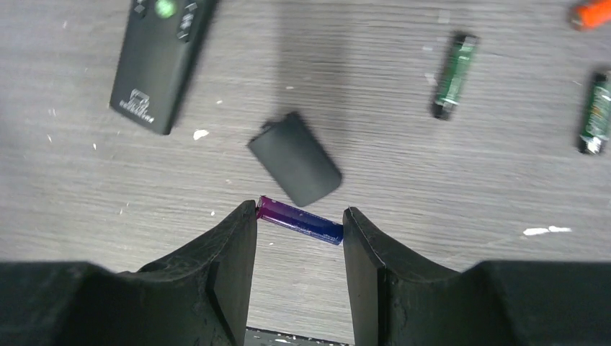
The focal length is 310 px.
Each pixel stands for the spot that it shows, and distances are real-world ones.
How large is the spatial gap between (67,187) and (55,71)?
93mm

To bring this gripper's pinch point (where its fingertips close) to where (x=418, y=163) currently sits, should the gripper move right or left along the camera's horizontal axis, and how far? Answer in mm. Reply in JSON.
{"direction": "right", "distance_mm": 72}

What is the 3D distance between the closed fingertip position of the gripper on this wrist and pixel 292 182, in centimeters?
5.7

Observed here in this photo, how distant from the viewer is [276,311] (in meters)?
0.277

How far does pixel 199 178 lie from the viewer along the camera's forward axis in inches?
8.63

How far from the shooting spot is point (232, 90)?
0.185m

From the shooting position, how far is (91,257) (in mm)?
278

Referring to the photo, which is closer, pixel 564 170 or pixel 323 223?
pixel 323 223

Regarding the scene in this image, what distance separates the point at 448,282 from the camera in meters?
0.043

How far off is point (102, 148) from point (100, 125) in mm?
18

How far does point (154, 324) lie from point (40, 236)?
1.007 ft

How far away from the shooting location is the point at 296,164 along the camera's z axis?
198 millimetres

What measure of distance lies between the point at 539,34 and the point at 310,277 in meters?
0.213

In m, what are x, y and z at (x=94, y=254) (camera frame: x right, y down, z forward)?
(-0.190, 0.072, 0.276)

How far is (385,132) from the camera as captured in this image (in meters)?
0.184

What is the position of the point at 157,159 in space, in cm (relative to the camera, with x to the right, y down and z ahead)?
(-10.5, -1.0, 21.7)

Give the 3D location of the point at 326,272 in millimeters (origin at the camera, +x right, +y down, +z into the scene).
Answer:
(15, 77, 245)

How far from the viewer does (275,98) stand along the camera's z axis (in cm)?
18.4

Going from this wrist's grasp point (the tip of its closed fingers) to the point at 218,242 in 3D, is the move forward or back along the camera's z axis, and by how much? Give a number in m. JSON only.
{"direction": "back", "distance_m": 0.056}

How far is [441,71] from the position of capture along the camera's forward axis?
164 millimetres

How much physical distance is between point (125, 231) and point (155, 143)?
9.4cm

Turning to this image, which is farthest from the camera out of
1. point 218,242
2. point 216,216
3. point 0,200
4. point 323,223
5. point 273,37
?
point 0,200

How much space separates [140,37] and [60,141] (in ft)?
0.383

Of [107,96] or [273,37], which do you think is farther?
[107,96]

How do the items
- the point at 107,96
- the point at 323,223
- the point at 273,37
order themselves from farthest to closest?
1. the point at 107,96
2. the point at 273,37
3. the point at 323,223

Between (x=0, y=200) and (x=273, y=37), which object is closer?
(x=273, y=37)

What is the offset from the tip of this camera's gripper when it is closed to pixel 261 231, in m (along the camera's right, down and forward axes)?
(-0.032, 0.027, 0.085)
